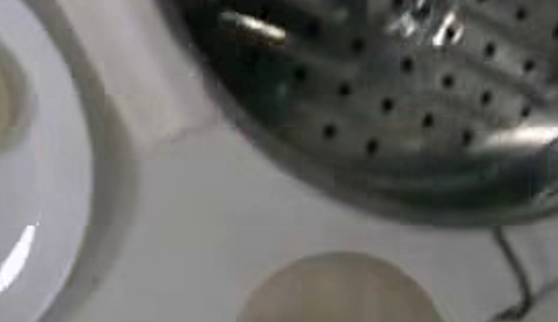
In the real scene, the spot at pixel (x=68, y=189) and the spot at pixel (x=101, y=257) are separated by 0.058 m, point to point.
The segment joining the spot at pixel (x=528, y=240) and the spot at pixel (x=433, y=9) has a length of 0.280 m.
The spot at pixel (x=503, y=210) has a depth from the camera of 0.297 m.
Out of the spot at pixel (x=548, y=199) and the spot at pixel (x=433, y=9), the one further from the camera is the spot at pixel (x=433, y=9).
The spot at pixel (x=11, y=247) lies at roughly 0.478 m from the camera.
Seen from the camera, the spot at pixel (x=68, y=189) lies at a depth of 0.472 m.
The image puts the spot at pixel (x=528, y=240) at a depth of 0.549 m.
